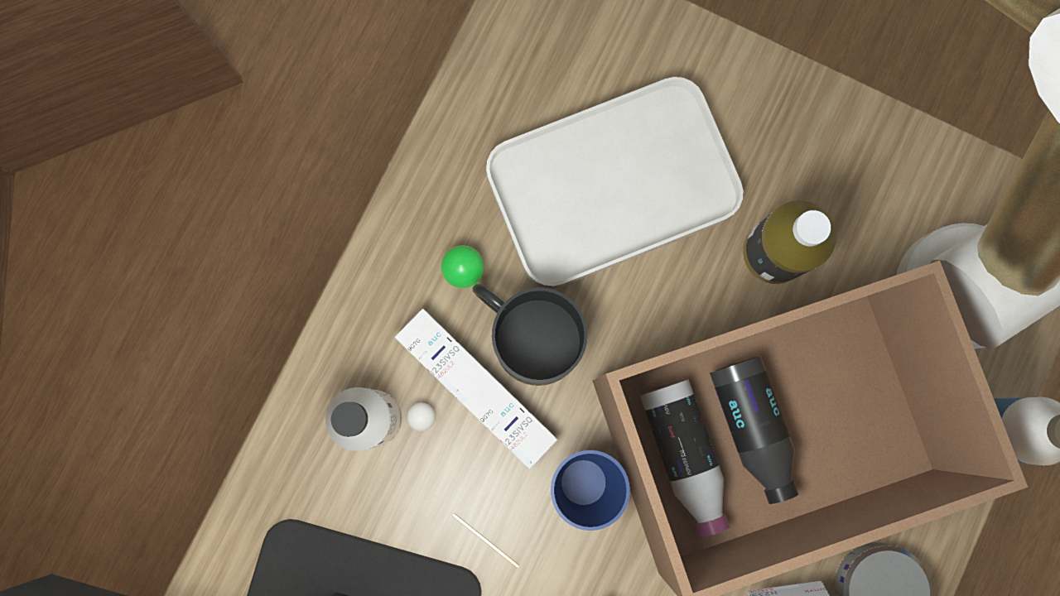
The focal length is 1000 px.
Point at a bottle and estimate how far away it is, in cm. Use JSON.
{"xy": [757, 426], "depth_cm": 94.5}
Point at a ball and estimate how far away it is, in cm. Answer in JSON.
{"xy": [462, 266], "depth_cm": 97.3}
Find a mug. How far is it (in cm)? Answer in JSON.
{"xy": [536, 334], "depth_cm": 100.5}
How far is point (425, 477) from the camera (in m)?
0.992
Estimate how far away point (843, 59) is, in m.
1.732
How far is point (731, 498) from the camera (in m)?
0.988
